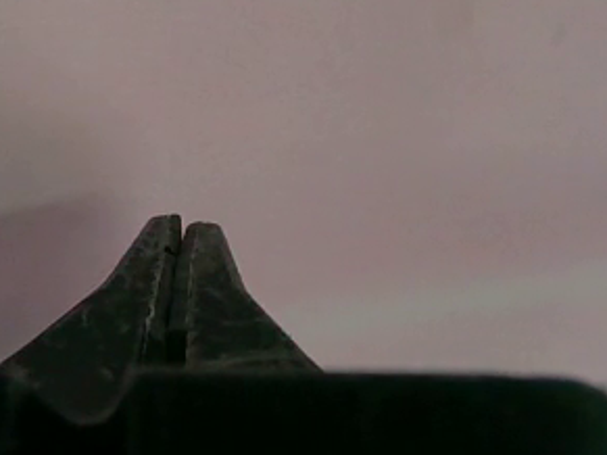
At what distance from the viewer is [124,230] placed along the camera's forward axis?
0.178m

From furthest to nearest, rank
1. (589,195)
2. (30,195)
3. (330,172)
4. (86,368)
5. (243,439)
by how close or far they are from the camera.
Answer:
(589,195) > (330,172) > (30,195) > (86,368) > (243,439)

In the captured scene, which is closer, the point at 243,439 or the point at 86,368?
the point at 243,439

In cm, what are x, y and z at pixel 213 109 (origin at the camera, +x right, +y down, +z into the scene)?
(-2.0, -2.6, 18.1)

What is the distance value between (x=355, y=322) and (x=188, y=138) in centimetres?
6.7

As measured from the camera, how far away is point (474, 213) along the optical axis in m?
0.226

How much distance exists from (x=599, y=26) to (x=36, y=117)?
157 millimetres

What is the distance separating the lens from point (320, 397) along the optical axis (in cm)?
3.5

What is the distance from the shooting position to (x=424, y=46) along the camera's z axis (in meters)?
0.205

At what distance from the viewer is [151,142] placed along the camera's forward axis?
0.176 metres

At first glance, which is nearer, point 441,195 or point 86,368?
point 86,368

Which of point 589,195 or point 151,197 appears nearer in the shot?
point 151,197

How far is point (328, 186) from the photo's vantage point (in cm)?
20.1

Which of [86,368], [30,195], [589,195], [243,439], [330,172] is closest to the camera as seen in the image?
[243,439]

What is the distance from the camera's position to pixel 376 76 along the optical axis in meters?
0.200

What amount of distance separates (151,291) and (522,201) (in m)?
0.150

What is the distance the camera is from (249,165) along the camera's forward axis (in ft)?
0.621

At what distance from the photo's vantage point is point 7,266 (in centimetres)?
16.7

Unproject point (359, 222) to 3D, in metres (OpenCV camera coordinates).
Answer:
(0.014, -0.002, 0.208)

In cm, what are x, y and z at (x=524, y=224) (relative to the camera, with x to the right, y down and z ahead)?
(6.1, -0.1, 23.5)

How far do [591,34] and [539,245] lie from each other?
60 millimetres

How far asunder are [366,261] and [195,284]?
107 millimetres
